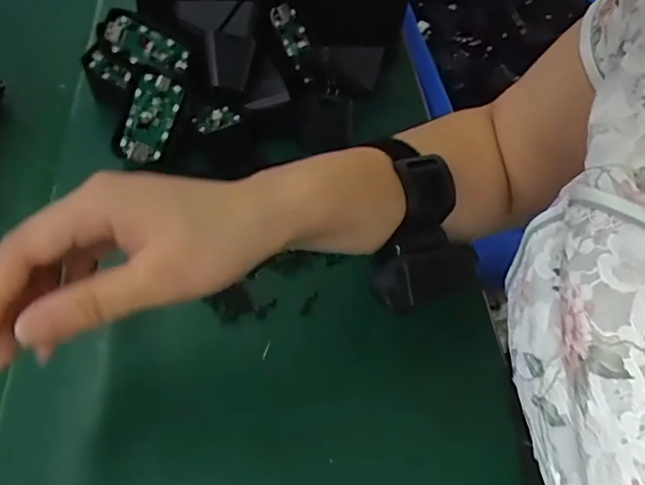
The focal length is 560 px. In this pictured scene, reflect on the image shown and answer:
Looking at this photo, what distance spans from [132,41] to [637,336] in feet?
1.267

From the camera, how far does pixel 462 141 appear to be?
1.142ft

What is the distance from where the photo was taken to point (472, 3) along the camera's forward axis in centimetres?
81.5

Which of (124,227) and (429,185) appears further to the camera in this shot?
(429,185)

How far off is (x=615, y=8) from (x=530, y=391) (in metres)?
0.173

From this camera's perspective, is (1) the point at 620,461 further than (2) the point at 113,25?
No

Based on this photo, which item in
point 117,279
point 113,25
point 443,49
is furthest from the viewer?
point 443,49

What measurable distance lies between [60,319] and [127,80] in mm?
272

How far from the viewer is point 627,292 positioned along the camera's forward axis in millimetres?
186

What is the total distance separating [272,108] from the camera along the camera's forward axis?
43.0 centimetres

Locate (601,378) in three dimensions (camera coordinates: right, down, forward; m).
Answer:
(0.090, 0.044, 0.182)

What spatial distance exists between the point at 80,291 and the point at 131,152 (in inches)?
8.23

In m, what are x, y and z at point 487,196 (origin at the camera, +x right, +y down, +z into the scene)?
(0.102, -0.028, 0.346)

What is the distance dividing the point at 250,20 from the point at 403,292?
0.826 ft

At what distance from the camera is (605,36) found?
25.5cm

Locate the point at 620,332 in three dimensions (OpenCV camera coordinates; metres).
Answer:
(0.097, 0.029, 0.183)

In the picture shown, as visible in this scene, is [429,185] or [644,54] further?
[429,185]

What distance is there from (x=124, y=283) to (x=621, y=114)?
0.680 feet

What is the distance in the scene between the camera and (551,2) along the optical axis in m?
0.800

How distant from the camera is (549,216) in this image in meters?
0.237

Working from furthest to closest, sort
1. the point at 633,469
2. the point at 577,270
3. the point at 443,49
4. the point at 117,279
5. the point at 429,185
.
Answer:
1. the point at 443,49
2. the point at 429,185
3. the point at 117,279
4. the point at 577,270
5. the point at 633,469

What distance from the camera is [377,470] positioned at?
360 mm

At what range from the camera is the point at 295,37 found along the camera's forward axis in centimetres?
46.2
